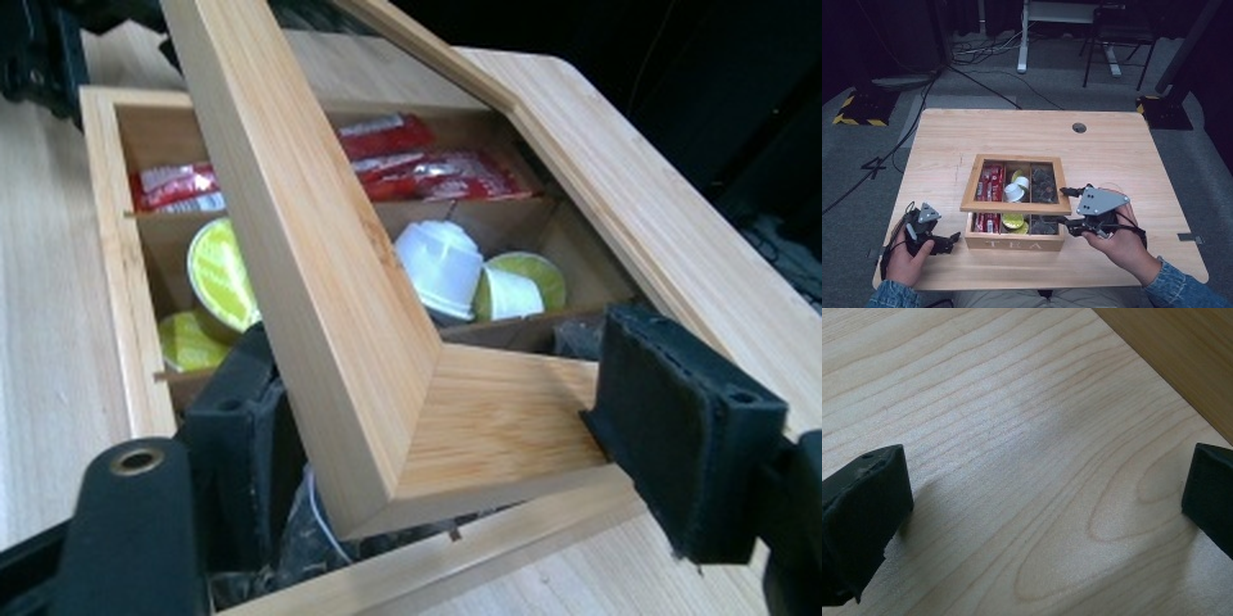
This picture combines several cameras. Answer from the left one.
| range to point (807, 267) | 188cm. |
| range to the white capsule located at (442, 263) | 24cm. |
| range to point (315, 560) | 15cm. |
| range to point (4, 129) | 30cm. |
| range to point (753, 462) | 7cm. |
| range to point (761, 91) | 138cm. |
